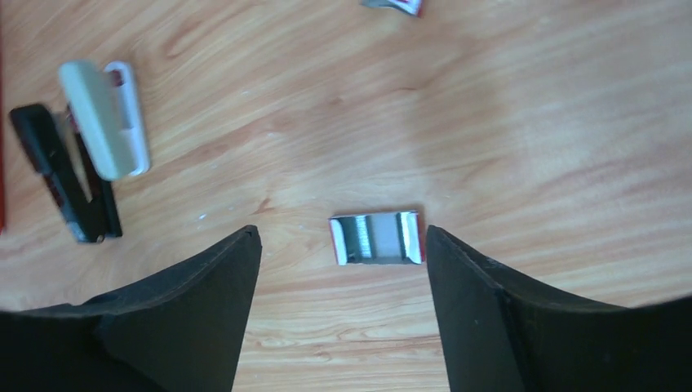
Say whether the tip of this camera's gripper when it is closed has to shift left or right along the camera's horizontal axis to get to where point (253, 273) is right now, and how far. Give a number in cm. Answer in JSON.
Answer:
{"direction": "left", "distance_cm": 3.0}

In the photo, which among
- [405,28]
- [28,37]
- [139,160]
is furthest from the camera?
[28,37]

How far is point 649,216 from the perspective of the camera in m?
0.199

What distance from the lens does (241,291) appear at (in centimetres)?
12.3

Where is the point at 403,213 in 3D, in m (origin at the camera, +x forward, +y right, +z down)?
(0.248, 0.043, 0.014)

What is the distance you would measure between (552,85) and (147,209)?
37.4cm

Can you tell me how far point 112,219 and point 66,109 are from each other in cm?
12.4

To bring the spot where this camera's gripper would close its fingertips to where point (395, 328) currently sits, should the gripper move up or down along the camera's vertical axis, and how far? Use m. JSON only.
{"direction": "down", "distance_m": 0.090}

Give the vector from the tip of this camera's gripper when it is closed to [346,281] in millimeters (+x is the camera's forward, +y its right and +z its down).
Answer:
(140, 9, 54)

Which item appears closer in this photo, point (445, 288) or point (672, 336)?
point (672, 336)

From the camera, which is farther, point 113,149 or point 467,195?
point 113,149

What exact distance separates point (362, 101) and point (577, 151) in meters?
0.138

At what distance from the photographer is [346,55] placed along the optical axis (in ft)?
0.807

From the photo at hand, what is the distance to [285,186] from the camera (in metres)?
0.291

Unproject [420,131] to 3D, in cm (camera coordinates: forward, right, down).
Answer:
(23.8, 5.3, -4.3)

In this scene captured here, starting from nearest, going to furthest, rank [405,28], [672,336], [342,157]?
1. [672,336]
2. [405,28]
3. [342,157]

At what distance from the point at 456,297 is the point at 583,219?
0.154 metres

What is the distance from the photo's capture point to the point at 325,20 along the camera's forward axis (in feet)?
0.807

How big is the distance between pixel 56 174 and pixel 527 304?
1.351 feet

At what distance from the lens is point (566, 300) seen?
76 millimetres

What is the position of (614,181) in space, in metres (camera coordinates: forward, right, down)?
(0.202, 0.158, -0.007)

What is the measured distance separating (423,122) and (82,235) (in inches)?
14.21

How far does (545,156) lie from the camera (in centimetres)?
21.2

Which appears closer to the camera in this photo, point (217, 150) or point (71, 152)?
point (217, 150)

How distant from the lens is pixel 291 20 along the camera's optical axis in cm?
25.6

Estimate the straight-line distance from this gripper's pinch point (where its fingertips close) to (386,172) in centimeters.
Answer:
11.7

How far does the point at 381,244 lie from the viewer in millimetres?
263
